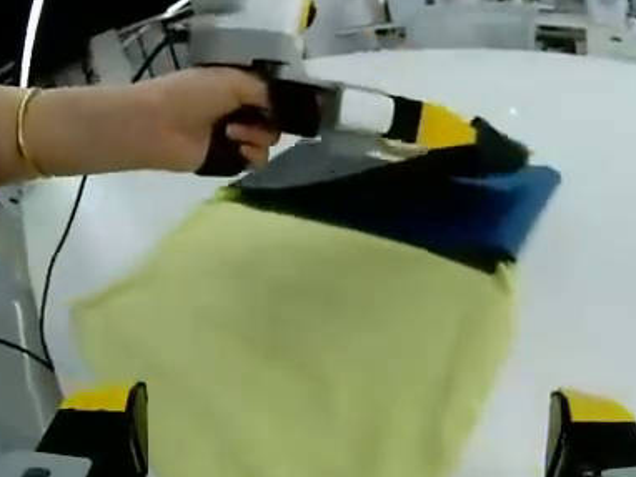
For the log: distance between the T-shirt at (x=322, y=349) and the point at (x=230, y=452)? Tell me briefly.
Around 3.3 inches.
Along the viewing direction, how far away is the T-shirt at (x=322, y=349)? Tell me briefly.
Around 8.2 inches.
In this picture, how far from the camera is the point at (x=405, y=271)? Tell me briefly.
9.4 inches, roughly.
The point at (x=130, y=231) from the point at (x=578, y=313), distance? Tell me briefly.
Around 19.3 inches.
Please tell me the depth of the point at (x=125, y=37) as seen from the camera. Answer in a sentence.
It's roughly 164.3 inches from the lens.
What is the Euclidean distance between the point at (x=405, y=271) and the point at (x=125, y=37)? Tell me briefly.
Looks like 229.5 inches.
